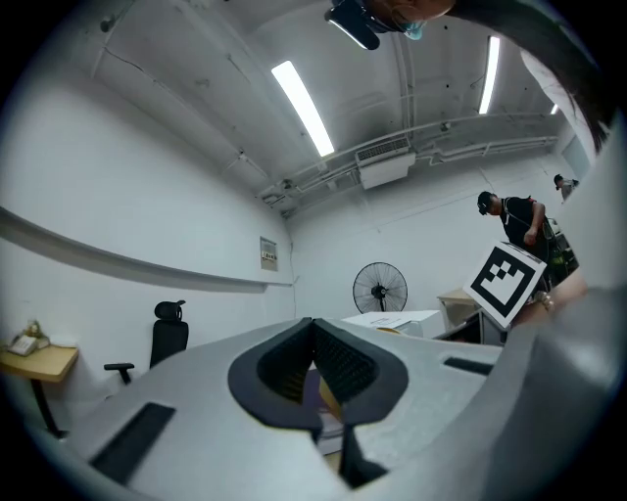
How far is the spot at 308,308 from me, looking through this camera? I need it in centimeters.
The spot at 308,308 sits about 262.1 centimeters away.
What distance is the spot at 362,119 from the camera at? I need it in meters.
1.774 meters or so.
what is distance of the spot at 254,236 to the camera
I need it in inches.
Looks like 87.4 inches.
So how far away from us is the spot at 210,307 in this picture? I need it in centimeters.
Around 139.0 centimeters.
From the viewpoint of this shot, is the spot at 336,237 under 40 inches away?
No
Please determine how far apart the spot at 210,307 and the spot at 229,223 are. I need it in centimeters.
Somewhere around 108.8 centimeters.
